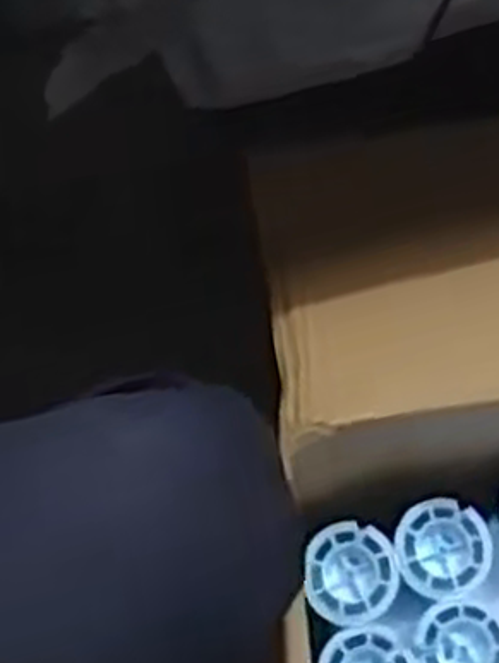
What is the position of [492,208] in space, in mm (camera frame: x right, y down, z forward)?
(142, -71, 674)

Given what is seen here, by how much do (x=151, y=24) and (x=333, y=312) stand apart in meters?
0.665

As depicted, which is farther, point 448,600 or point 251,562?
point 448,600

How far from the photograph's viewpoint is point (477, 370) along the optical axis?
2.050 feet

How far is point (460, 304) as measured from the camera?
0.643 metres

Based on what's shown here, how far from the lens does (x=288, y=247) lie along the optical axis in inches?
26.66

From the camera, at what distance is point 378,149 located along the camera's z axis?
73.4 cm

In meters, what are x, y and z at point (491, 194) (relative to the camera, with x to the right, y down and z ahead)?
(0.143, -0.080, 0.681)

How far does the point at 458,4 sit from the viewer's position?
1.195 m

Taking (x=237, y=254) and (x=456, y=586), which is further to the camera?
(x=237, y=254)

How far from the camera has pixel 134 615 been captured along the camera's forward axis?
0.475 meters

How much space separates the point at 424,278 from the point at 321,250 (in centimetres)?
6.3

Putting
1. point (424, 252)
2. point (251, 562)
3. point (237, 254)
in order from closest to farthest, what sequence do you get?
point (251, 562)
point (424, 252)
point (237, 254)

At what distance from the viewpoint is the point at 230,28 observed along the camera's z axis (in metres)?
1.211

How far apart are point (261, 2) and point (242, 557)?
2.652ft

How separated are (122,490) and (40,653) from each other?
67 millimetres

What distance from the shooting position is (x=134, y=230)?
108.5cm

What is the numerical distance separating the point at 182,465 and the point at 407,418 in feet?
0.501

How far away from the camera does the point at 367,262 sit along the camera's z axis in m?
0.664

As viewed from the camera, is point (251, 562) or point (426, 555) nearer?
point (251, 562)

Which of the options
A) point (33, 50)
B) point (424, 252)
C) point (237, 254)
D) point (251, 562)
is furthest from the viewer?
point (33, 50)

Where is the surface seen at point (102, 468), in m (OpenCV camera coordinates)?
(-0.059, 0.054, 0.491)

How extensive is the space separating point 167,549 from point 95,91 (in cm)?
85.1
